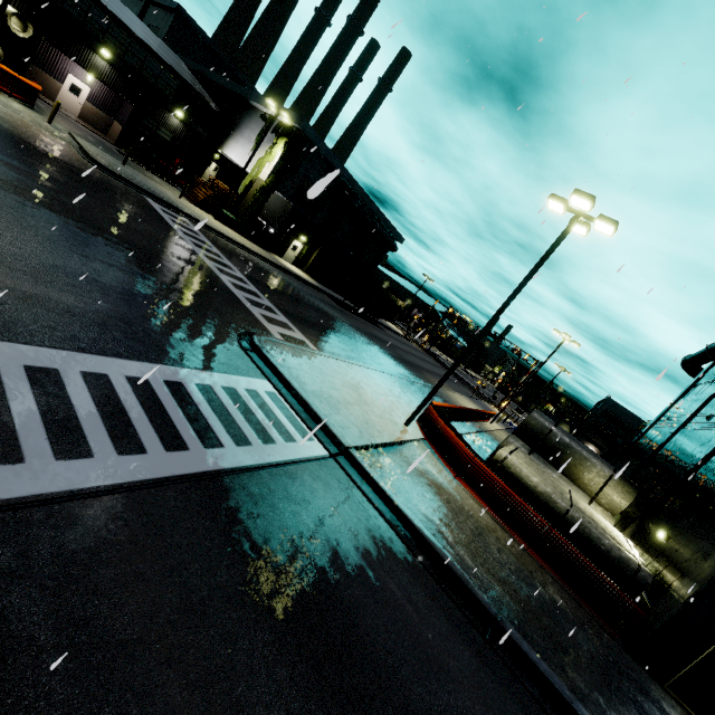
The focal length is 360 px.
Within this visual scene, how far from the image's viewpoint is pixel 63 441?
455 centimetres

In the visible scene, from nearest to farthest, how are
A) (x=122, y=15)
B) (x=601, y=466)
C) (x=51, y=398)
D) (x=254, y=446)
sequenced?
(x=51, y=398), (x=254, y=446), (x=601, y=466), (x=122, y=15)

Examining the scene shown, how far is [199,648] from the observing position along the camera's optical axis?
11.8 feet

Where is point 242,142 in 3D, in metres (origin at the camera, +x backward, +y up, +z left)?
(-33.06, 19.89, 10.59)

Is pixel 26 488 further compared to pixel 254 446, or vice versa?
pixel 254 446

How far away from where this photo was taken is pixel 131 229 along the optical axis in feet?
45.2

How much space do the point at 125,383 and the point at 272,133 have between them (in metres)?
32.2

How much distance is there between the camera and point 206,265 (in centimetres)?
1642

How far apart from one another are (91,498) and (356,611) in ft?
12.8

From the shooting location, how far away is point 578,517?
12047 mm

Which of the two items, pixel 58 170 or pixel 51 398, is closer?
pixel 51 398

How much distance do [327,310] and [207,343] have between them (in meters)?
20.0

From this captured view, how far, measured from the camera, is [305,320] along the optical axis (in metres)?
20.3

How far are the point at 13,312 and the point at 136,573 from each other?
5013 millimetres

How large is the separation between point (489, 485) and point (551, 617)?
12.7 feet

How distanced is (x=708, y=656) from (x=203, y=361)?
48.9ft

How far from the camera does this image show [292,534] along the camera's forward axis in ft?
18.8

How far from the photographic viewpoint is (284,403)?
9523 millimetres

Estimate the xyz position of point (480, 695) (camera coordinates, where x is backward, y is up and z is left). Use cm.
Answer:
(-543, -513, -187)

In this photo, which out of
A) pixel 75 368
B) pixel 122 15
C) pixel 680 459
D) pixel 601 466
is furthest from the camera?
pixel 122 15

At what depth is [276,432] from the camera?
8.03 meters

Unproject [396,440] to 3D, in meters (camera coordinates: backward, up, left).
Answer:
(-11.92, -2.78, -1.29)

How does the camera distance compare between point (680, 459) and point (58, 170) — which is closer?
point (58, 170)
